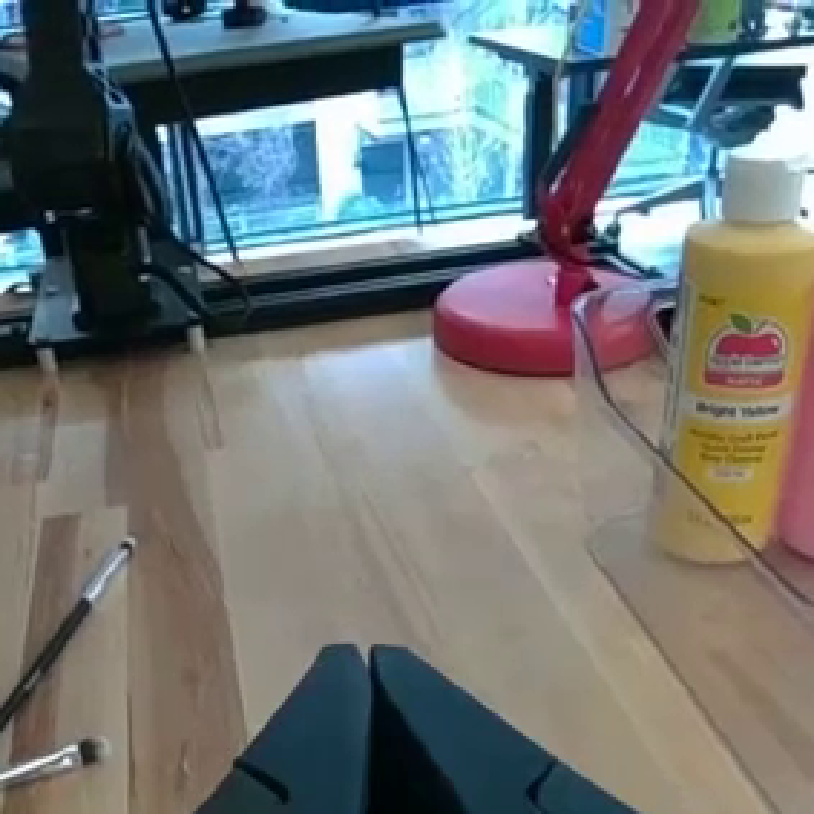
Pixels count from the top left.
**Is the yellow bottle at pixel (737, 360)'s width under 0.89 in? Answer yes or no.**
no

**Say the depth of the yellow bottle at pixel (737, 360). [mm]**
roughly 350 mm

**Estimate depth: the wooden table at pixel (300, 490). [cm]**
roughly 48.6 cm

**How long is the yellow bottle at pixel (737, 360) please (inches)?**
roughly 6.4 in

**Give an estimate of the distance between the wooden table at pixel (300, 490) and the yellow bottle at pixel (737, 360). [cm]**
roughly 21.7 cm

